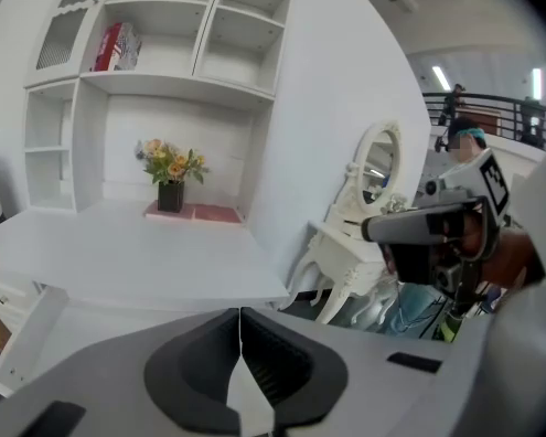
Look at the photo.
- can see the flowerpot: Yes
